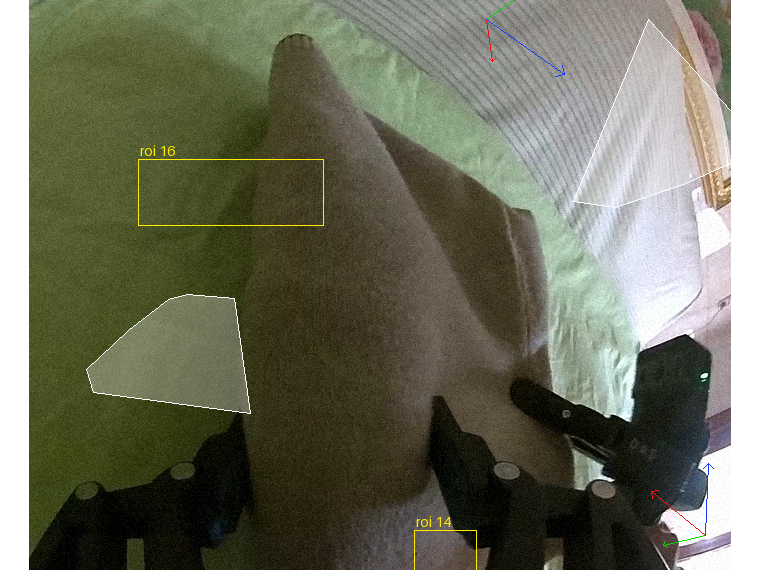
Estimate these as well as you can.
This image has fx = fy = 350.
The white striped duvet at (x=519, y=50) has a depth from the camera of 294 mm.
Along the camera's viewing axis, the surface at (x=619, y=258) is 561 mm out.
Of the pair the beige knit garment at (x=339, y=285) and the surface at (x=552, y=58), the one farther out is the surface at (x=552, y=58).
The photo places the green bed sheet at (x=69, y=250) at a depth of 100 mm.
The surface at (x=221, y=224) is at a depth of 156 mm.
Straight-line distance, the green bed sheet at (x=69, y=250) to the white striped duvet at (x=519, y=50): 420 mm.
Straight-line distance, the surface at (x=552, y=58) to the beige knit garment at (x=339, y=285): 382 mm.
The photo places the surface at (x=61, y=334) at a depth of 89 mm.
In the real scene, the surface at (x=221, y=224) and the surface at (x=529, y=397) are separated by 195 mm, point to point.
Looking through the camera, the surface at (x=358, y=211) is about 113 mm away.
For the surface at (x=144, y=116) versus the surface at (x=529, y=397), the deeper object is the surface at (x=529, y=397).
